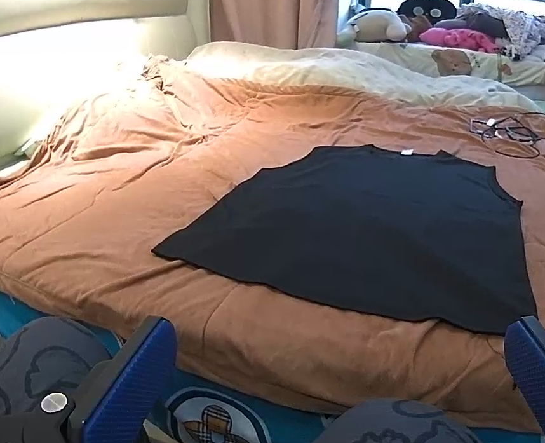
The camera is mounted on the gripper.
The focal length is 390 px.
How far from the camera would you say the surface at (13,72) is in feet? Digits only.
3.3
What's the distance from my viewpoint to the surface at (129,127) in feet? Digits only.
4.0
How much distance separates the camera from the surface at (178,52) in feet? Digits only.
6.0
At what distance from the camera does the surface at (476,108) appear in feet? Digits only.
4.5
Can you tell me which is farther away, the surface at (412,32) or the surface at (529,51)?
surface at (412,32)
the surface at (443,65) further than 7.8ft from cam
no
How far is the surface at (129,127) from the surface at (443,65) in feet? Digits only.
5.2
